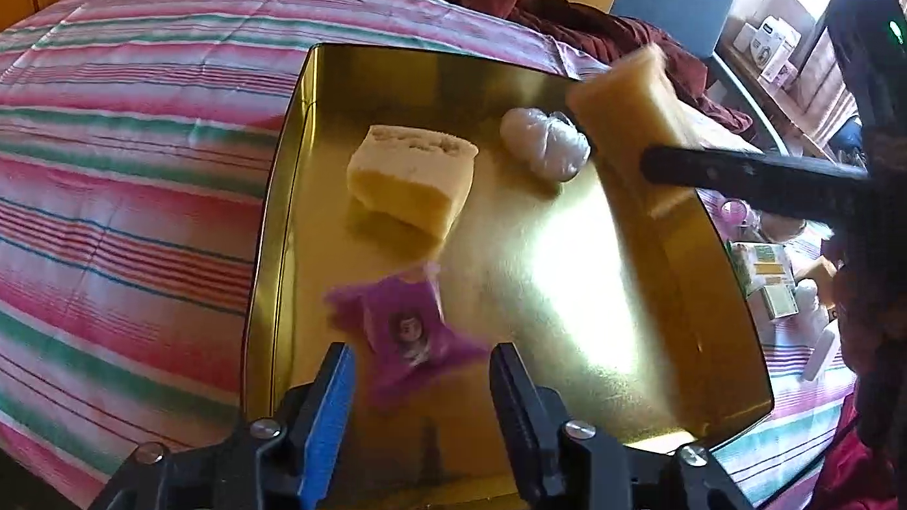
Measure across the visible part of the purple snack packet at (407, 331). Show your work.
Physical span ≈ 4.6 cm
Edges: (382, 280), (431, 379)
Apparent span = √((431 − 382)² + (379 − 280)²) = 110 px
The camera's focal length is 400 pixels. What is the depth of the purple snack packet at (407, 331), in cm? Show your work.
Depth = focal length × physical span / apparent span = 400 × 4.6 / 110 = 16.7 cm
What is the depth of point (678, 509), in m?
0.05
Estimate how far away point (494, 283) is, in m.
0.23
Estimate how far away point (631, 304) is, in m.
0.24
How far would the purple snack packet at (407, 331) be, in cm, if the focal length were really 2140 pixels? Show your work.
Depth = focal length × physical span / apparent span = 2140 × 4.6 / 110 = 89.5 cm
